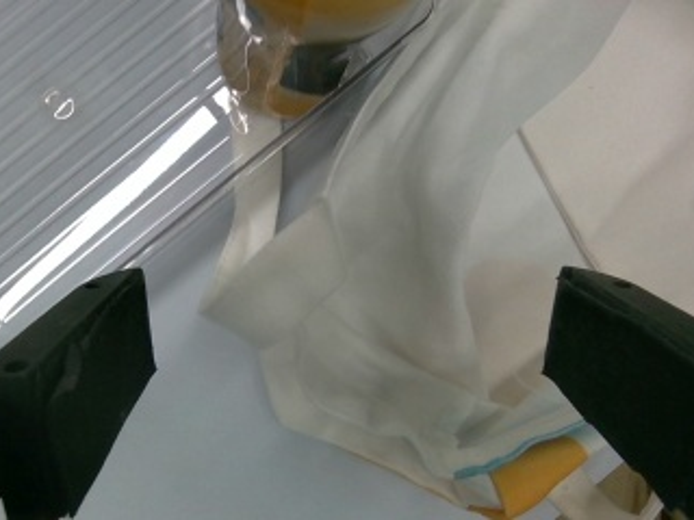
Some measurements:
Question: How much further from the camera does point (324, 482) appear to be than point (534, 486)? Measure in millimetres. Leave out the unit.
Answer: 59

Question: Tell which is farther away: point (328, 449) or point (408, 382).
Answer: point (328, 449)

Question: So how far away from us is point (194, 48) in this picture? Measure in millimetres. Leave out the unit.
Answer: 209

